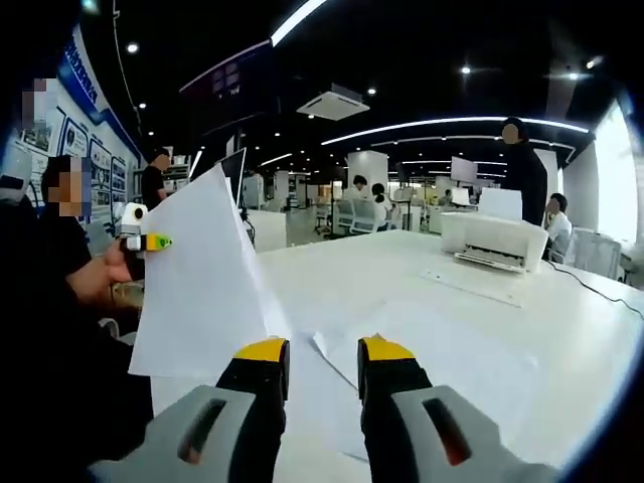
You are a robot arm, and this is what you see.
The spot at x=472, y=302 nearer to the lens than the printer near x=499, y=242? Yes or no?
yes
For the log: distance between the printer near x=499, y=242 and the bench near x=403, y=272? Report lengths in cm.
40.2 centimetres
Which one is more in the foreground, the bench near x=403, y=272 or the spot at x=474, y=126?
the bench near x=403, y=272
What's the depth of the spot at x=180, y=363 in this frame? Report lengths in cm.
18.9 centimetres
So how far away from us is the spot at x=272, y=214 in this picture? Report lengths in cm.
214.2 centimetres
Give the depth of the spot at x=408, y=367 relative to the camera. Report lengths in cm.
7.7 centimetres
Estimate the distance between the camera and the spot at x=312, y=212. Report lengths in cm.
515.9 centimetres
